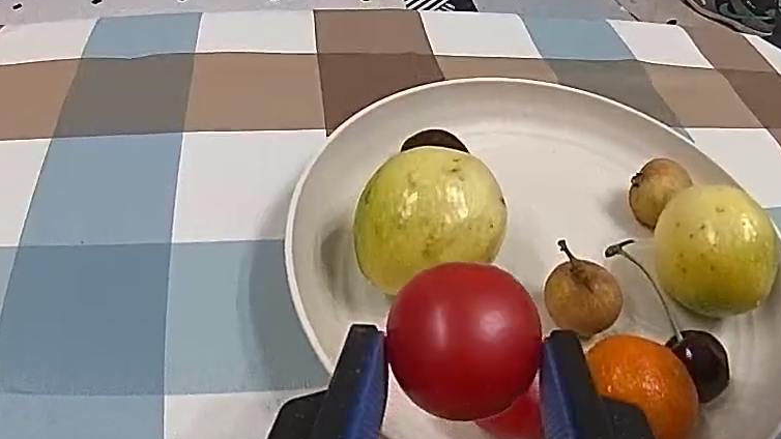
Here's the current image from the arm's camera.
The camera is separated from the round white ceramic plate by 29.1 cm.
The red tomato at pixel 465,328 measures 2.9 cm across.
